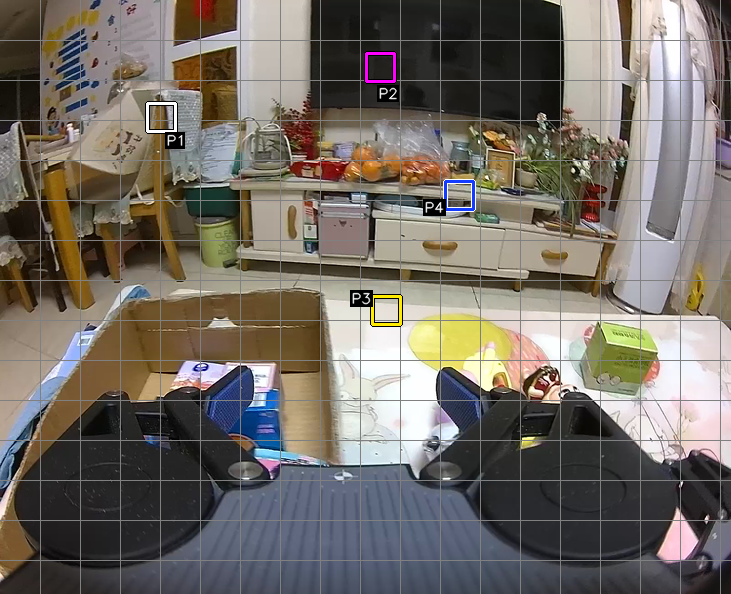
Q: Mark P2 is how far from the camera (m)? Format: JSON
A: {"value_m": 1.258}
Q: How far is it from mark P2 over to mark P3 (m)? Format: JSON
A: {"value_m": 1.261}
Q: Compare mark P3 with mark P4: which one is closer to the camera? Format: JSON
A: {"value": "mark P3"}
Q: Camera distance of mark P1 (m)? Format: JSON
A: {"value_m": 1.095}
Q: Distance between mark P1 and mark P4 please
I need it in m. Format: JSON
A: {"value_m": 1.200}
